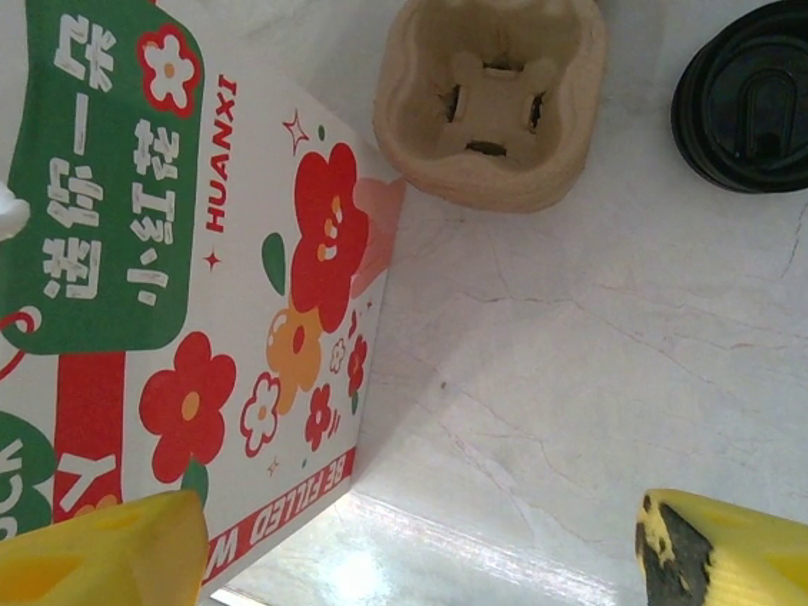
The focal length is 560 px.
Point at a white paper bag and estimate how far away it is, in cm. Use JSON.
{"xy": [175, 249], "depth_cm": 16.7}
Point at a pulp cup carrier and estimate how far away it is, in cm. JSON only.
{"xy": [489, 93], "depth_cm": 30.7}
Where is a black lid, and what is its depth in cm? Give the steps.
Pixel: (777, 93)
Edges: (772, 3), (772, 192)
Apparent size = 192 − 3 = 189 px
True size ≈ 8.9 cm
Depth = focal length × true size ÷ apparent size = 560 × 8.9 ÷ 189 = 26.4 cm
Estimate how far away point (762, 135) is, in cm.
29.1
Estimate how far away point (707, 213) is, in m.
0.319
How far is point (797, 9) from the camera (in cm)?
26.5
